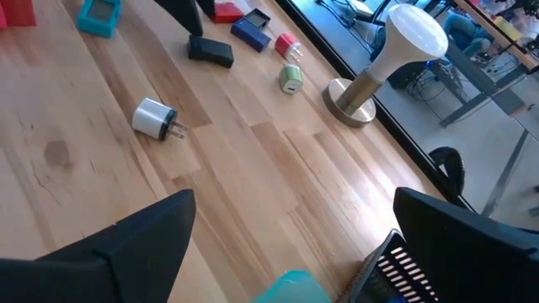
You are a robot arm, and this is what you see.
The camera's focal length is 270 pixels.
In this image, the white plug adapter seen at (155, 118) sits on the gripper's left.
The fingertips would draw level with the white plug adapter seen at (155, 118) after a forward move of 16 cm.
